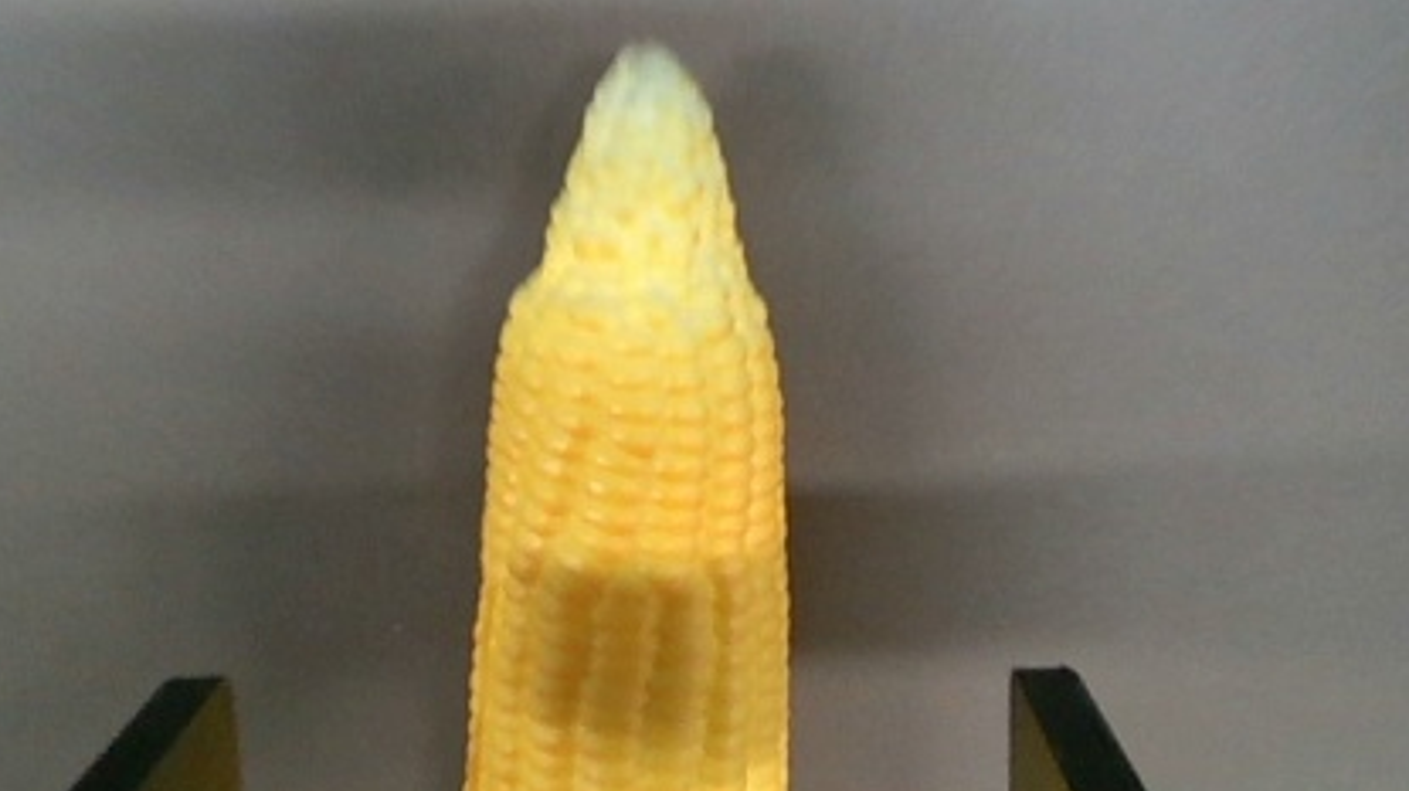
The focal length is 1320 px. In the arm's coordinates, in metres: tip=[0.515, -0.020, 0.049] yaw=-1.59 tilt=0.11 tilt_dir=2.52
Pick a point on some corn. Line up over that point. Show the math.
Corn: at (629, 521)
Going straight down, the gripper lands at: (628, 694)
Error right in the image ~ 0.001 m
Error up in the image ~ 0.022 m
Image right, in the arm's axes = (cos(yaw), sin(yaw)) = (cos(-1.59), sin(-1.59)) = (-0.019, -1.000)
Image up, in the arm's axes = (-sin(yaw), cos(yaw)) = (1.000, -0.019)
Move = error right * image right + error up * image up = 0.001 * (-0.019, -1.000) + 0.022 * (1.000, -0.019) = (0.022, -0.001) m
New position = tip + move = (0.515, -0.020) + (0.022, -0.001) = (0.537, -0.021) m
Length of the move = sqrt(0.022**2 + (-0.001)**2) = 0.022 m
Lined up before moving (within 0.02 m)? 0.022 >= 0.02, so no
